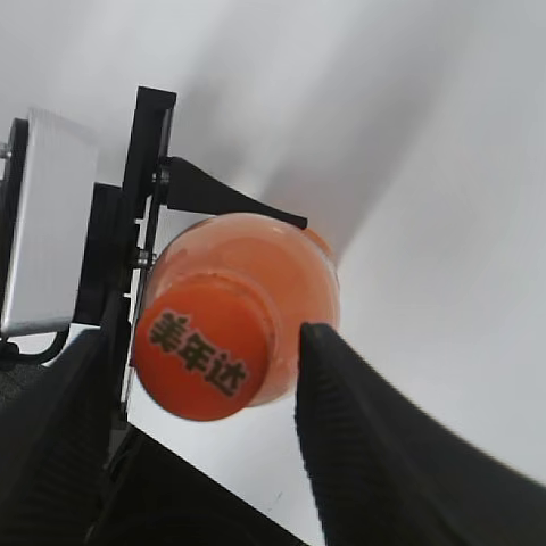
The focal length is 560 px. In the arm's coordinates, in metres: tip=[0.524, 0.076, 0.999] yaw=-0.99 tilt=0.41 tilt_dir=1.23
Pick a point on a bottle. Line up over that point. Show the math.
Bottle: at (234, 287)
Spot straight below the gripper: (205, 369)
Offset right in the image ≈ 0.006 m
Offset up in the image ≈ 0.019 m
Image right, in the arm's axes = (cos(yaw), sin(yaw)) = (cos(-0.99), sin(-0.99)) = (0.549, -0.836)
Image up, in the arm's axes = (-sin(yaw), cos(yaw)) = (0.836, 0.549)
Move = offset right * image right + offset up * image up = 0.006 * (0.549, -0.836) + 0.019 * (0.836, 0.549) = (0.019, 0.005) m
New position = tip + move = (0.524, 0.076) + (0.019, 0.005) = (0.543, 0.081) m
Distance to move = sqrt(0.019^2 + 0.005^2) = 0.01965 m
Lined up before moving (within 0.02 m)? 0.01965 < 0.02, so yes
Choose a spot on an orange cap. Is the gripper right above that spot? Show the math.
Orange cap: at (204, 338)
Spot straight below the gripper: (205, 369)
Offset right in the image ≈ 0.001 m
Offset up in the image ≈ 0.009 m
Image right, in the arm's axes = (cos(yaw), sin(yaw)) = (cos(-0.99), sin(-0.99)) = (0.549, -0.836)
Image up, in the arm's axes = (-sin(yaw), cos(yaw)) = (0.836, 0.549)
Move = offset right * image right + offset up * image up = 0.001 * (0.549, -0.836) + 0.009 * (0.836, 0.549) = (0.008, 0.004) m
New position = tip + move = (0.524, 0.076) + (0.008, 0.004) = (0.532, 0.080) m
Distance to move = sqrt(0.008^2 + 0.004^2) = 0.009 m
Lined up (within 0.02 m)? 0.009 < 0.02, so yes
